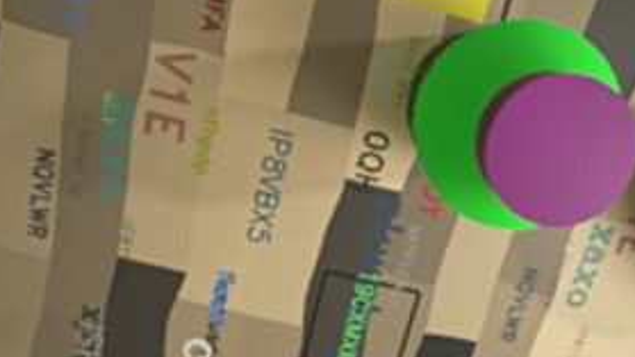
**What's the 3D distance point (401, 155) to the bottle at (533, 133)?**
Somewhere around 11.3 cm.

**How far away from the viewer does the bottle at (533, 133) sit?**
Estimated at 9.4 cm.

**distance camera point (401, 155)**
I'd say 20.6 cm.

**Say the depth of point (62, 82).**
Point (62, 82) sits about 21.8 cm away.

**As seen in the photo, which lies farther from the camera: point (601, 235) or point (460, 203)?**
Point (601, 235), I'd say.

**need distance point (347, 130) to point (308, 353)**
roughly 9.8 cm

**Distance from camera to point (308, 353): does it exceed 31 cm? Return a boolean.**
false

